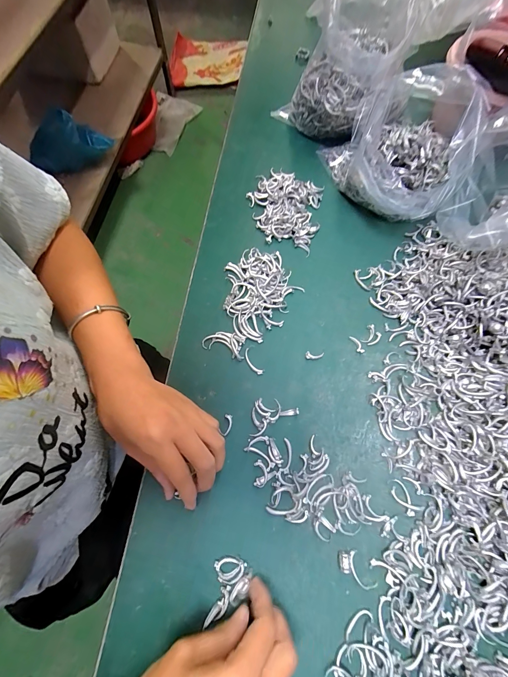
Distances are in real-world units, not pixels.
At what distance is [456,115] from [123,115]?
1.366 metres

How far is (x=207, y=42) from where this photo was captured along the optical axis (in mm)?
1546

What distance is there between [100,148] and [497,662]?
1.352m

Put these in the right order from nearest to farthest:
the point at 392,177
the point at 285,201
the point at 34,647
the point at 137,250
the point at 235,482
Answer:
the point at 235,482, the point at 392,177, the point at 285,201, the point at 34,647, the point at 137,250

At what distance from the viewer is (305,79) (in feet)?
1.282

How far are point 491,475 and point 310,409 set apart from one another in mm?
175

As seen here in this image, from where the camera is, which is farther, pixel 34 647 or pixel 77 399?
pixel 34 647

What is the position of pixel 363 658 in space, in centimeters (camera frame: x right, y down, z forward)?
(8.5, 24.7, 22.9)

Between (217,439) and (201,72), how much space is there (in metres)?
2.001

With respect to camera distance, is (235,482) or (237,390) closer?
(235,482)

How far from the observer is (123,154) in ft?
4.326

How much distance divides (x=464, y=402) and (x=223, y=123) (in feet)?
5.259

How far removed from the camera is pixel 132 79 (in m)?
1.239

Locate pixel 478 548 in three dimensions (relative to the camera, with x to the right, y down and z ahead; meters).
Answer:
(0.195, 0.182, 0.258)

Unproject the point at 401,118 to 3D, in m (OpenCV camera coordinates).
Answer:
(0.187, -0.279, 0.377)

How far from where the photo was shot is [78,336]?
0.914ft

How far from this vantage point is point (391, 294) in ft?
1.130

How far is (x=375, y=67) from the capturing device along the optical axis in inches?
12.37

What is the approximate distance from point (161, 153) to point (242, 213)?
4.218ft

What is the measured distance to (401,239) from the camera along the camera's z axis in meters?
0.376

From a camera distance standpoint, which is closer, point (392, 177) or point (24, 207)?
point (24, 207)

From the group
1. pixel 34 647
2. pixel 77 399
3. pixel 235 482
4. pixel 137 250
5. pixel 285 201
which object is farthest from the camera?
pixel 137 250

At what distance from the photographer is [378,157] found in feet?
1.151
